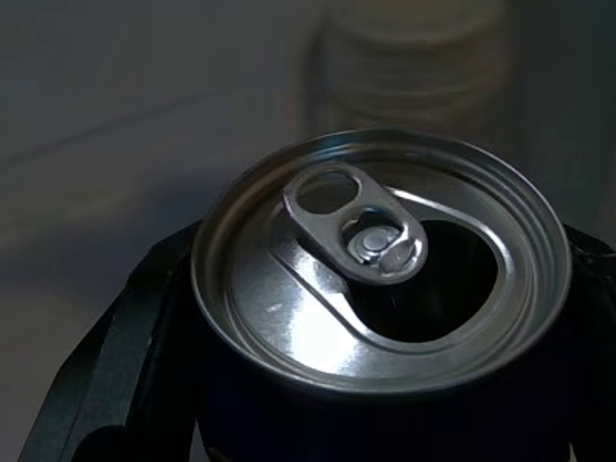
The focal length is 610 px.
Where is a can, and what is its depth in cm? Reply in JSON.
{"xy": [375, 302], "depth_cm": 7.6}
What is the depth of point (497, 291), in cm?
7.5
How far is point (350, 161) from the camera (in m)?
0.090
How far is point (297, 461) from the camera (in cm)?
6.5
